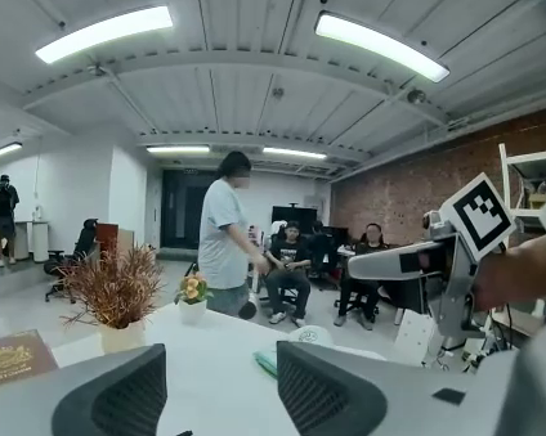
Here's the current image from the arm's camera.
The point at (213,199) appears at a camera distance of 107 centimetres.
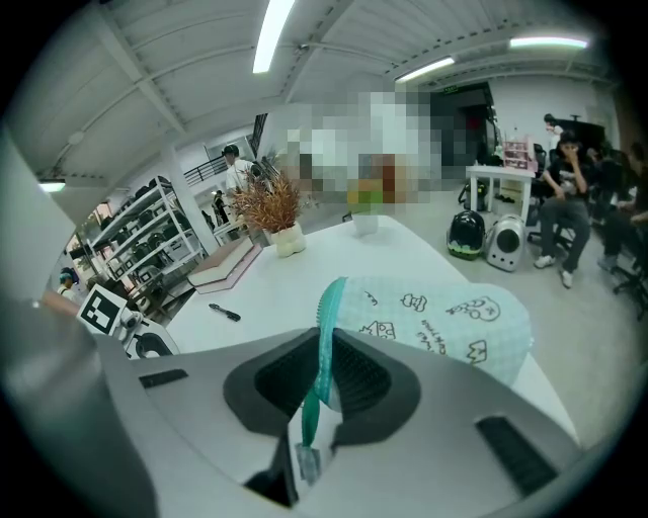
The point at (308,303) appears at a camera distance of 25 centimetres.
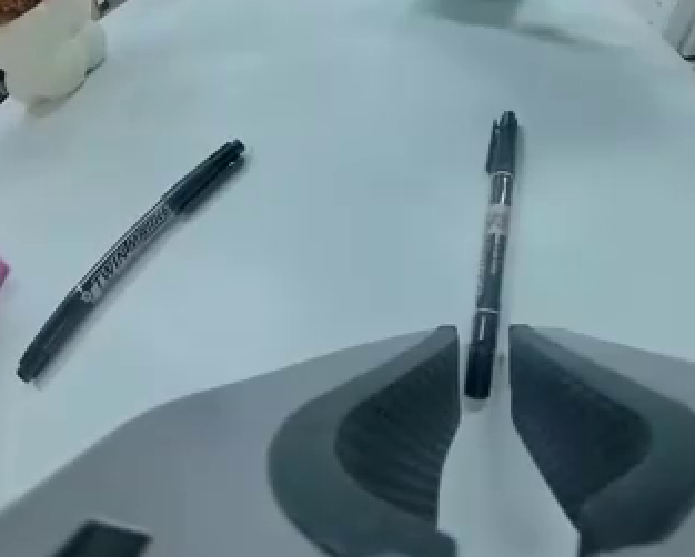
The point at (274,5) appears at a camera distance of 27 centimetres.
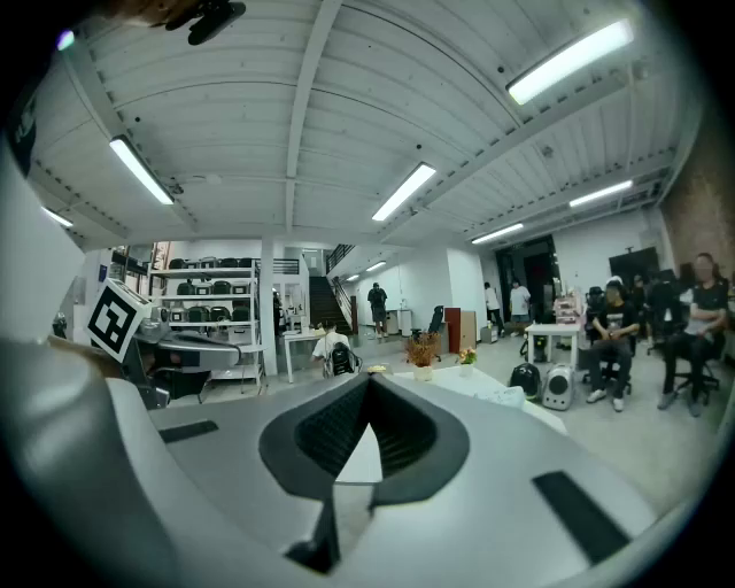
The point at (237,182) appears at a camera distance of 172 centimetres.
